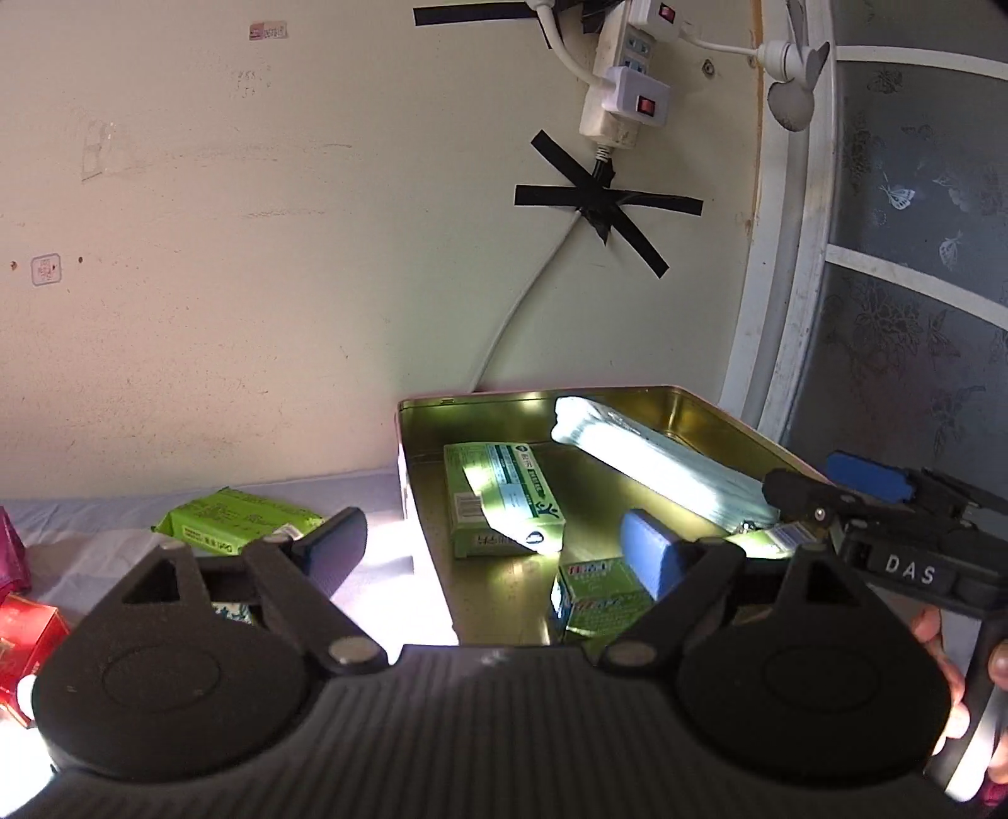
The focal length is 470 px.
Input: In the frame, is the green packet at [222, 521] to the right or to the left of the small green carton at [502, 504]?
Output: left
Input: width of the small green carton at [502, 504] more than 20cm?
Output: no
